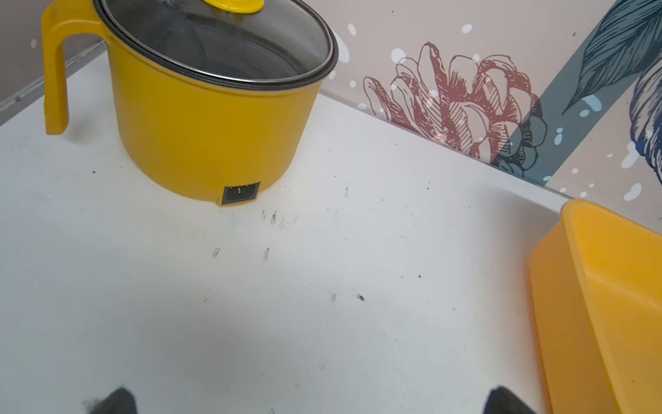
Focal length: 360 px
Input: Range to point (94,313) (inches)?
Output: 8.6in.
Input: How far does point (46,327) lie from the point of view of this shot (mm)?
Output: 204mm.
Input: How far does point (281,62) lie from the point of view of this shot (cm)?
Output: 23.9cm.
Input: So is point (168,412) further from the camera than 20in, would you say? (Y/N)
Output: N.
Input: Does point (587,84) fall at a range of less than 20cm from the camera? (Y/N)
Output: N.
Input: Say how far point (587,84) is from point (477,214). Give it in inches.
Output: 8.6in.
